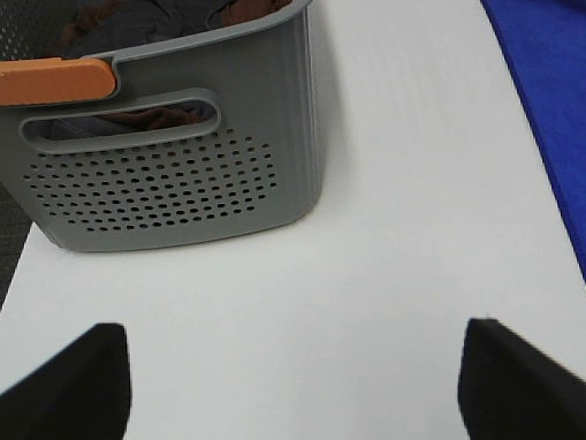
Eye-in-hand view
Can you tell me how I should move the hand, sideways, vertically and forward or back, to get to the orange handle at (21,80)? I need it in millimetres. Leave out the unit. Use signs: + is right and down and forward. (-144, -29, +216)
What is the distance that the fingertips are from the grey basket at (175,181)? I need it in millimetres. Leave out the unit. 290
